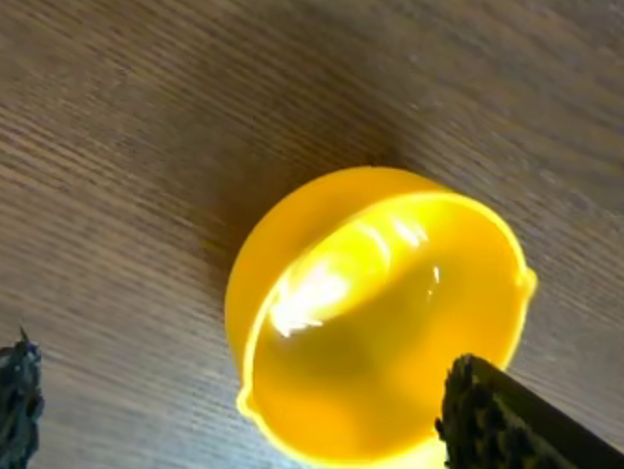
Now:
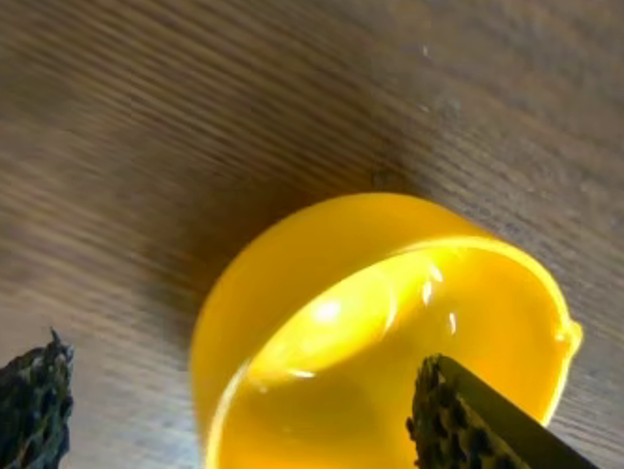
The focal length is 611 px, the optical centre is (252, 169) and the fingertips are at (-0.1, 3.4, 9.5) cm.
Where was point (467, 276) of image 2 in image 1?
[447, 233]
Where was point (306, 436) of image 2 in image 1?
[316, 374]
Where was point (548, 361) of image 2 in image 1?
[510, 306]
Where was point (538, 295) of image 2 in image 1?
[502, 247]
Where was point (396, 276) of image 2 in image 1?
[389, 236]
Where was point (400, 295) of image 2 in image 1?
[392, 254]
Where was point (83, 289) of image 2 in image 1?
[137, 245]
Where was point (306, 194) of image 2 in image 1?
[317, 171]
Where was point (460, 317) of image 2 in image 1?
[442, 271]
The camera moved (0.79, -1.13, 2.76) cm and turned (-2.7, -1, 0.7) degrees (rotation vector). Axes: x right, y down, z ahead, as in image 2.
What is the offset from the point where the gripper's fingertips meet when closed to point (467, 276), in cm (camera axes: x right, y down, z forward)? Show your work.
Same point in image 1: (447, 233)
Lens distortion: small
With the camera's turn undone = (447, 233) rotated by (2.7, 1, -0.7) degrees = (459, 202)
Disparity in y = 202 - 276 = -74 px
Pixels from centre = 202 - 169 = 33 px
Depth = (focal length × move down - pixels from centre × move ahead) / disparity = (611 × (-1.13) - 33 × 2.76) / (-74) = (-690.43 - 91.08) / (-74) = -781.51 / (-74) = 10.6 cm
Right of the camera = (x - centre x) × depth / focal length = (467 - 252) × 10.6 / 611 = 3.7 cm
Down from the camera = (y - centre y) × depth / focal length = (276 - 169) × 10.6 / 611 = 1.9 cm
Offset = (right, down, depth) - fingertips = (3.7, 1.9, 10.6) - (-0.1, 3.4, 9.5) = (3.8, -1.5, 1.1) cm
Would closing now pinch that exact spot? no
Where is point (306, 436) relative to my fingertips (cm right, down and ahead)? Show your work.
Same point in image 1: (316, 374)
Lens distortion: small
With the camera's turn undone = (316, 374) rotated by (2.7, 1, -0.7) degrees = (328, 342)
Disparity in y = 342 - 436 = -94 px
Pixels from centre = 342 - 169 = 173 px
Depth = (focal length × move down - pixels from centre × move ahead) / disparity = (611 × (-1.13) - 173 × 2.76) / (-94) = (-690.43 - 477.48) / (-94) = -1167.91 / (-94) = 12.4 cm
Right of the camera = (x - centre x) × depth / focal length = (306 - 252) × 12.4 / 611 = 1.1 cm
Down from the camera = (y - centre y) × depth / focal length = (436 - 169) × 12.4 / 611 = 5.4 cm
Offset = (right, down, depth) - fingertips = (1.1, 5.4, 12.4) - (-0.1, 3.4, 9.5) = (1.2, 2.0, 2.9) cm
Would closing now pinch that exact spot? no
